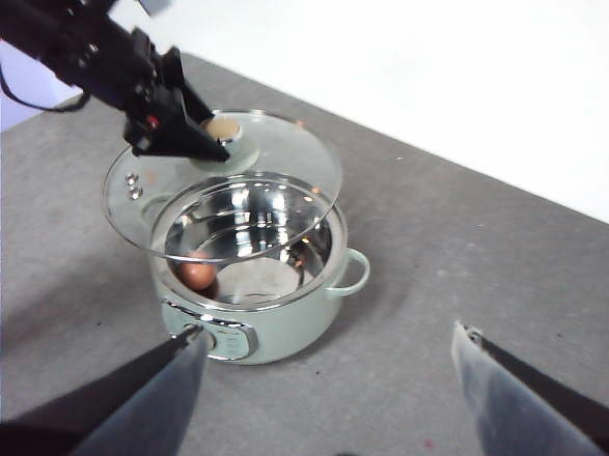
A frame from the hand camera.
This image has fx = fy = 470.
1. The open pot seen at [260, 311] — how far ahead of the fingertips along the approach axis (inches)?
Approximately 12.7 in.
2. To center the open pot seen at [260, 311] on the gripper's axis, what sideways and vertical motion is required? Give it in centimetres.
Move 8.3 cm to the left and 17.0 cm down.
